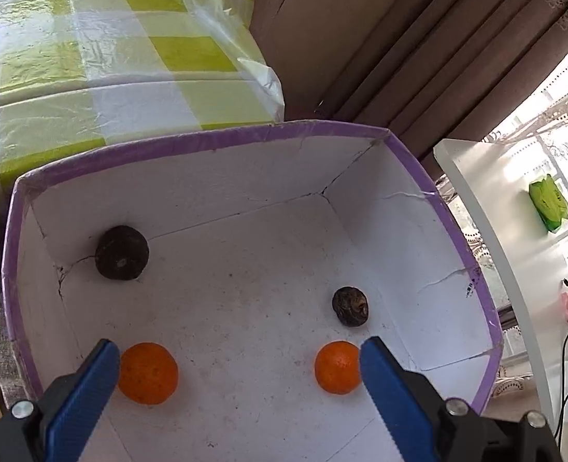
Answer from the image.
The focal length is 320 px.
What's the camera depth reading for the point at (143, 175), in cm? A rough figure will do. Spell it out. seventeen centimetres
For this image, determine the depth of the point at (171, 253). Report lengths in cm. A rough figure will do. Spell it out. twenty-five centimetres
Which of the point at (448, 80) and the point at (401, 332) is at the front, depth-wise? the point at (401, 332)
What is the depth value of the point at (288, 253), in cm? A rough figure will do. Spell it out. thirty centimetres
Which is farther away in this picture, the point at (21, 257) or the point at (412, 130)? the point at (412, 130)
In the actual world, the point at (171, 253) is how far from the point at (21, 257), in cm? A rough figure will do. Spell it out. fifteen centimetres
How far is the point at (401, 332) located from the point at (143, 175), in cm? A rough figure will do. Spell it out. thirty centimetres
